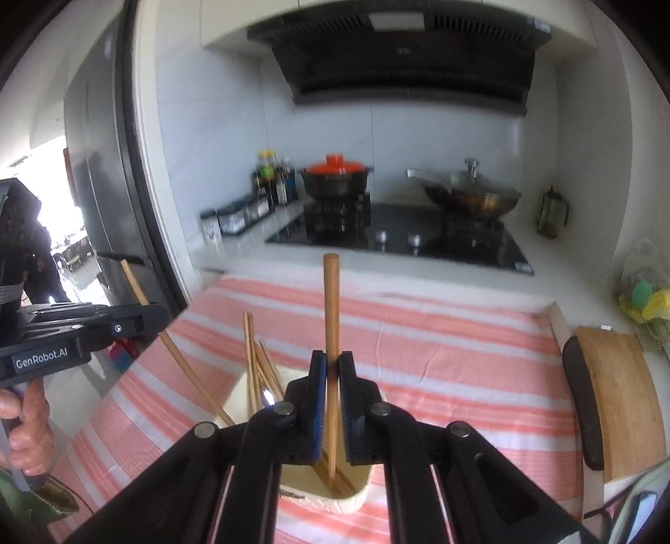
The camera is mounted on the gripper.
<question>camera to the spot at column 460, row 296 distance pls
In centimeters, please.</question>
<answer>50.9 centimeters.</answer>
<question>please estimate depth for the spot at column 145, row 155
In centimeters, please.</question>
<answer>50.8 centimeters.</answer>
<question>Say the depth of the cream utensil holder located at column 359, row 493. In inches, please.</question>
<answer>6.2 inches.</answer>
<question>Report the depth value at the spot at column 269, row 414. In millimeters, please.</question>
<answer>76 millimeters.</answer>
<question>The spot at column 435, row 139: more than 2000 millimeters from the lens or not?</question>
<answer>No.</answer>
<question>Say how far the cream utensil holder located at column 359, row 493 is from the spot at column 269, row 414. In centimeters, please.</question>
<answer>15.5 centimeters.</answer>
